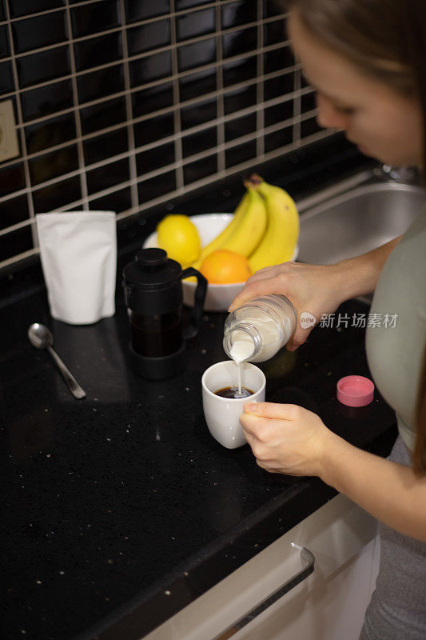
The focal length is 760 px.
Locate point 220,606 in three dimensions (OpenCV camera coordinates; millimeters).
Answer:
(10, 360, 960)

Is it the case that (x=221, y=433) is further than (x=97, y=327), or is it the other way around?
(x=97, y=327)

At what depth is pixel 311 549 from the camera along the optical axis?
1063 mm

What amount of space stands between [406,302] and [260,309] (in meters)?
0.28

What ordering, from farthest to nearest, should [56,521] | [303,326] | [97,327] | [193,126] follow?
[193,126] → [97,327] → [303,326] → [56,521]

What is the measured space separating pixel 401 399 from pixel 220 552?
0.28 meters

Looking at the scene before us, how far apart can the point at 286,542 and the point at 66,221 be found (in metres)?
0.62

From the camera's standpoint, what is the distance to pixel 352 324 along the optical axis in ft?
4.34

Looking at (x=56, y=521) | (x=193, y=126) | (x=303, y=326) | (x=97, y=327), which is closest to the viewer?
(x=56, y=521)

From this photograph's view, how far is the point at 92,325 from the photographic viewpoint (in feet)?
4.41

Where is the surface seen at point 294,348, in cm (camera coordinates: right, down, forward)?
(12, 4, 117)

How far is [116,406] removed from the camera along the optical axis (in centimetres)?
115

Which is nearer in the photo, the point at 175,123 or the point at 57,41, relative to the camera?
the point at 57,41

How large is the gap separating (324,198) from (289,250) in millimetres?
345

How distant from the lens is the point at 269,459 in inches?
37.7

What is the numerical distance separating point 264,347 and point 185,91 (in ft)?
2.28

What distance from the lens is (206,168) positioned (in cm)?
166

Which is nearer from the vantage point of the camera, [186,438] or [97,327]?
[186,438]

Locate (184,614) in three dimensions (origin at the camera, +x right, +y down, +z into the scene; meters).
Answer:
(-0.03, 0.36, 0.92)

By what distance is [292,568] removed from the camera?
3.41 feet

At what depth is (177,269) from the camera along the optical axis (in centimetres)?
116

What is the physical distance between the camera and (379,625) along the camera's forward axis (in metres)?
1.04

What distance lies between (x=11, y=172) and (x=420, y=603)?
93cm
